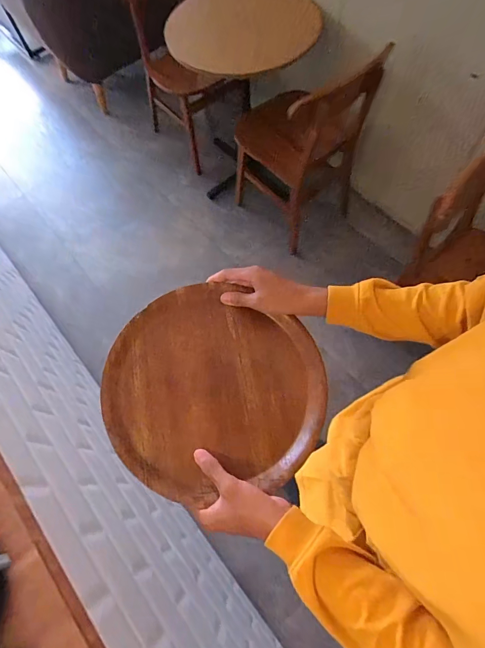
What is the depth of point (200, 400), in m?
0.458
